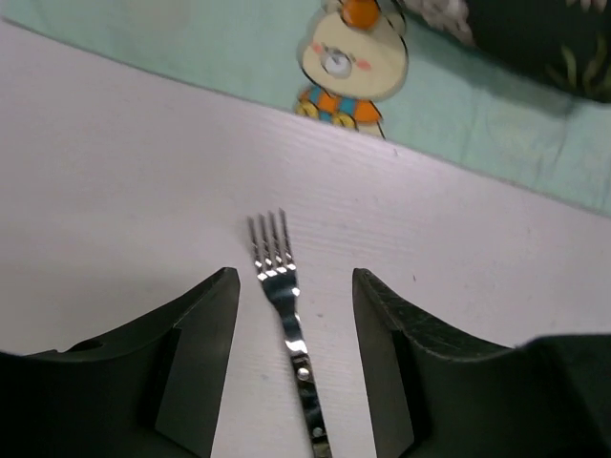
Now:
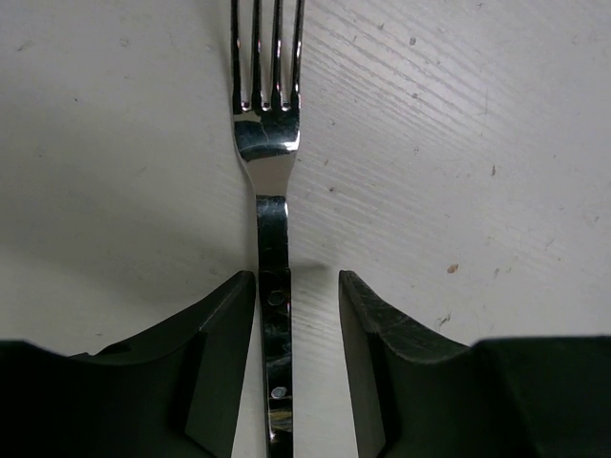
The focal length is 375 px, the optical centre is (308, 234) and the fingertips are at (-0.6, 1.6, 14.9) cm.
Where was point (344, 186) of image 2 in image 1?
[325, 311]
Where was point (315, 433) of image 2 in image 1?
out of view
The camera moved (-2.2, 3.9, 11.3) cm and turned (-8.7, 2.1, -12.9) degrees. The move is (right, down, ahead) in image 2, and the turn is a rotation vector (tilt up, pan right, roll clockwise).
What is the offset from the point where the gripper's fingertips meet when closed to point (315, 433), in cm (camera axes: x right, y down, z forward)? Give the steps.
Match in image 1: out of view, so can't triangulate
Estimated depth ≈ 18.3 cm
Right of the camera = (x - centre x) · depth / focal length = (315 - 308) · 18.3 / 375 = 0.3 cm
Down from the camera = (y - centre y) · depth / focal length = (433 - 234) · 18.3 / 375 = 9.7 cm
Offset = (right, down, depth) - fingertips = (0.3, 9.7, 18.3) - (-0.6, 1.6, 14.9) = (0.9, 8.1, 3.4) cm
Between the fingers? no
